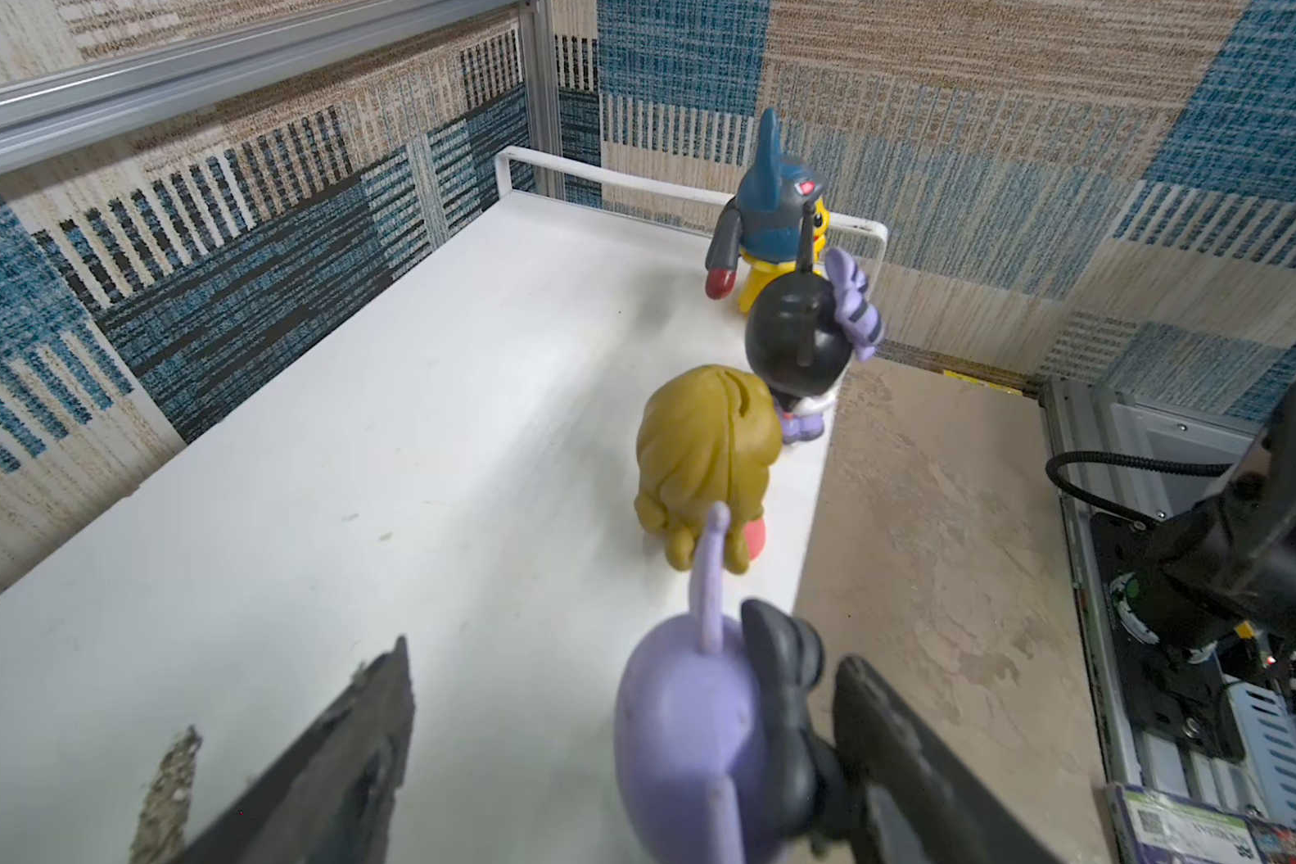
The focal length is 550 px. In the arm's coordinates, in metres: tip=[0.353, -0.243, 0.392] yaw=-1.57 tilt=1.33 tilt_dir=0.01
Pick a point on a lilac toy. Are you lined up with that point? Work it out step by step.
Lilac toy: at (687, 756)
Going straight down, the gripper lands at: (620, 690)
Offset right in the picture ≈ 0.010 m
Offset up in the picture ≈ -0.012 m
Picture right, in the arm's axes = (cos(yaw), sin(yaw)) = (cos(-1.57), sin(-1.57)) = (0.001, -1.000)
Picture up, in the arm's axes = (-sin(yaw), cos(yaw)) = (1.000, 0.001)
Move = offset right × picture right + offset up × picture up = 0.010 × (0.001, -1.000) + (-0.012) × (1.000, 0.001) = (-0.012, -0.010) m
New position = tip + move = (0.353, -0.243) + (-0.012, -0.010) = (0.341, -0.253) m
Distance to move = √((-0.012)² + (-0.010)²) = 0.016 m
Lined up (within 0.02 m)? 0.016 < 0.02, so yes
